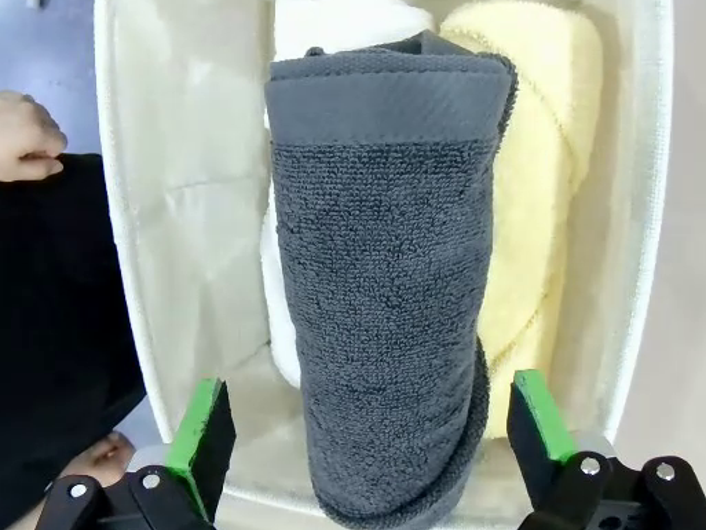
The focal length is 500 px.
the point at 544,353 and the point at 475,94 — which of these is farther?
the point at 544,353

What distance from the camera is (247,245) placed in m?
0.297

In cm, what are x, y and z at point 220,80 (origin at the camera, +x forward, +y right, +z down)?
(25.3, -7.2, -10.0)

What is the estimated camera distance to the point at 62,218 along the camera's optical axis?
0.454 metres

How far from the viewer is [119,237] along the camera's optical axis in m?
0.211

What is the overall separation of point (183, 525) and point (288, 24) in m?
0.200

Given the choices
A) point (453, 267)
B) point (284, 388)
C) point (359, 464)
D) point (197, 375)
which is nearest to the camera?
point (453, 267)

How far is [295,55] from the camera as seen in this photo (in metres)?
0.211

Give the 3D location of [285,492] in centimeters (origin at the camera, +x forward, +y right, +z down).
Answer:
(24.5, -3.6, 12.0)

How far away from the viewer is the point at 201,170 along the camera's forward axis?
257 millimetres

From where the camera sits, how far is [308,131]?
142 millimetres

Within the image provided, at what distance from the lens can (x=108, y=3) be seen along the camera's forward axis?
0.177 metres

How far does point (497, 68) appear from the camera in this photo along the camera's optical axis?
135 millimetres

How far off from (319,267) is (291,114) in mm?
49

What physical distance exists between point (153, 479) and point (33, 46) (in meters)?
1.704

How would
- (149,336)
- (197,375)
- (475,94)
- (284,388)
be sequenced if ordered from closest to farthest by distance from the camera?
1. (475,94)
2. (149,336)
3. (197,375)
4. (284,388)

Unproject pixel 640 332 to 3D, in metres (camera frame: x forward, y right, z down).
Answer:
(0.164, 0.107, 0.026)

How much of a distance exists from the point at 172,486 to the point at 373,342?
0.088m

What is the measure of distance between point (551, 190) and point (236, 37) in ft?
0.596

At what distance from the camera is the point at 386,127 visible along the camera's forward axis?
136mm

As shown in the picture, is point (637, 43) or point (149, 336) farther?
point (149, 336)

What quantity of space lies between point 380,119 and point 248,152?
168mm

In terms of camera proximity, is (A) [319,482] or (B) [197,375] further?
(B) [197,375]
